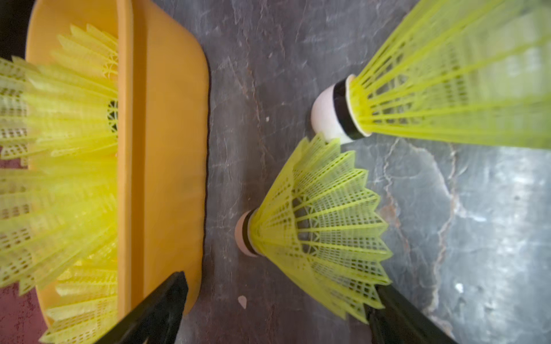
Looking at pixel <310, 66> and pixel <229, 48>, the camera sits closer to pixel <310, 66>.
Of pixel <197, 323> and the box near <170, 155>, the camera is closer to the box near <170, 155>.
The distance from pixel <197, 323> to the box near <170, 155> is 5.7 in.
